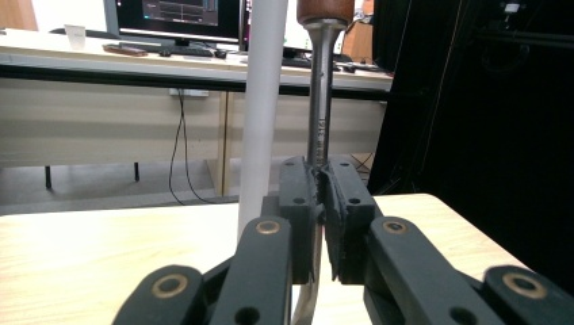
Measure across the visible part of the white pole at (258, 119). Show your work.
True size ~ 1.7 cm
Endpoints: (246, 119), (274, 121)
Size in the image = sqrt((274 - 246)**2 + (121 - 119)**2) = 28 px
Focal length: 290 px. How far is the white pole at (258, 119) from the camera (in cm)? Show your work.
Distance = focal length * true size / size in the image = 290 * 1.7 / 28 = 17.6 cm
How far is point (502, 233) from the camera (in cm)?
113.6
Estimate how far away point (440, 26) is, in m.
1.161
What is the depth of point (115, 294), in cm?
33.5
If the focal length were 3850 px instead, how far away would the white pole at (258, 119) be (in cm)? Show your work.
Distance = focal length * true size / size in the image = 3850 * 1.7 / 28 = 233.8 cm
